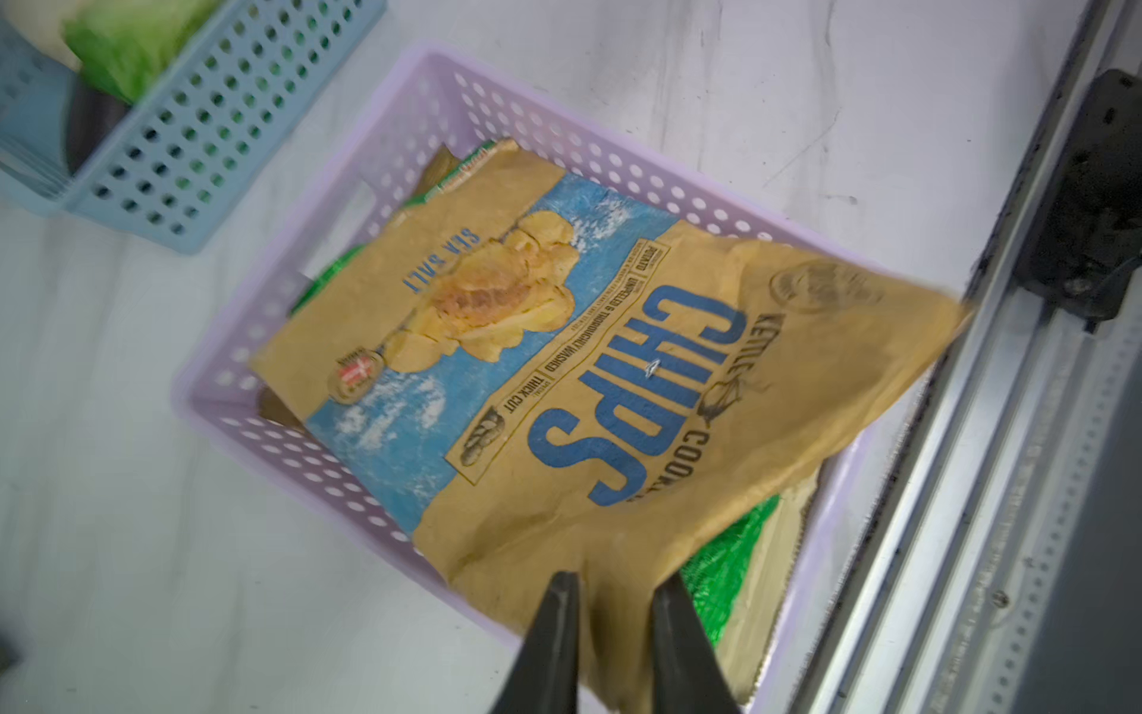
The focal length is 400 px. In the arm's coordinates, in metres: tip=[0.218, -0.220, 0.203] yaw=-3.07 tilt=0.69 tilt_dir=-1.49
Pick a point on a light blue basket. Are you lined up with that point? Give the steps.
Light blue basket: pixel (168, 174)
Where the gripper would land if lowered vertically: (591, 585)
Gap right in the picture ≈ -0.295 m
Gap up in the picture ≈ 0.209 m
Picture right, in the arm's axes = (cos(yaw), sin(yaw)) = (cos(-3.07), sin(-3.07)) = (-0.997, -0.072)
Picture up, in the arm's axes = (-sin(yaw), cos(yaw)) = (0.072, -0.997)
Move = gap right × picture right + gap up × picture up = -0.295 × (-0.997, -0.072) + 0.209 × (0.072, -0.997) = (0.309, -0.187) m
Goal = tip + move = (0.218, -0.220) + (0.309, -0.187) = (0.527, -0.407) m
Length of the move = √(0.309² + (-0.187)²) = 0.361 m
Lined up (within 0.02 m)? 0.361 ≥ 0.02, so no
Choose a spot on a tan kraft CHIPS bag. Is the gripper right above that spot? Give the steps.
Tan kraft CHIPS bag: pixel (573, 373)
Where the gripper would land if lowered vertically: (591, 585)
Gap right in the picture ≈ -0.009 m
Gap up in the picture ≈ 0.062 m
Picture right, in the arm's axes = (cos(yaw), sin(yaw)) = (cos(-3.07), sin(-3.07)) = (-0.997, -0.072)
Picture up, in the arm's axes = (-sin(yaw), cos(yaw)) = (0.072, -0.997)
Move = gap right × picture right + gap up × picture up = -0.009 × (-0.997, -0.072) + 0.062 × (0.072, -0.997) = (0.013, -0.061) m
Goal = tip + move = (0.218, -0.220) + (0.013, -0.061) = (0.231, -0.281) m
Length of the move = √(0.013² + (-0.061)²) = 0.062 m
Lined up (within 0.02 m)? 0.062 ≥ 0.02, so no
